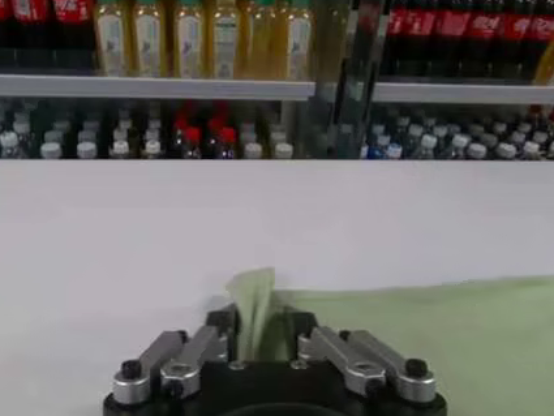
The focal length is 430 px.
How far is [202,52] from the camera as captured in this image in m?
0.843

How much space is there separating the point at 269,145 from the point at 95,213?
2.482ft

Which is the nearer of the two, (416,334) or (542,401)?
(542,401)

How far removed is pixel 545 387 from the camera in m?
0.227

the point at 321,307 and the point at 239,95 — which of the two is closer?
the point at 321,307

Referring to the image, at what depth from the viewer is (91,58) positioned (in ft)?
2.636

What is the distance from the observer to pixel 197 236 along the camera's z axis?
0.967 feet

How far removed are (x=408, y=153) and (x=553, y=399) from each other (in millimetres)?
907

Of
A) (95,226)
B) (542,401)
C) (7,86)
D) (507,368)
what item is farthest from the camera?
(7,86)

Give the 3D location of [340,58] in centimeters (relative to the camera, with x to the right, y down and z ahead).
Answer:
(11.5, -27.6, 81.5)

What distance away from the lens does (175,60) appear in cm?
83.9

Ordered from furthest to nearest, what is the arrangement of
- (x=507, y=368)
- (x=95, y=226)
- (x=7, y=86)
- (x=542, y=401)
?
1. (x=7, y=86)
2. (x=95, y=226)
3. (x=507, y=368)
4. (x=542, y=401)

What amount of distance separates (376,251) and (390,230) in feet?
0.105

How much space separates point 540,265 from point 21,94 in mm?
855

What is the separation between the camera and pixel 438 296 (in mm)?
273

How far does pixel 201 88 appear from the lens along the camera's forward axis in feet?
2.780

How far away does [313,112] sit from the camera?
946 millimetres

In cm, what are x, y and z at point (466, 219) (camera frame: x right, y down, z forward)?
(14.9, 1.0, 35.7)

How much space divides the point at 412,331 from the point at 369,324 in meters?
0.025

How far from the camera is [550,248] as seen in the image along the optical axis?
336mm

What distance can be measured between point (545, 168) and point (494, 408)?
304 mm

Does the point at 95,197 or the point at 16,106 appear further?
the point at 16,106

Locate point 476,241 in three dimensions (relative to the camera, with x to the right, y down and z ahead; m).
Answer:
(0.145, 0.025, 0.331)
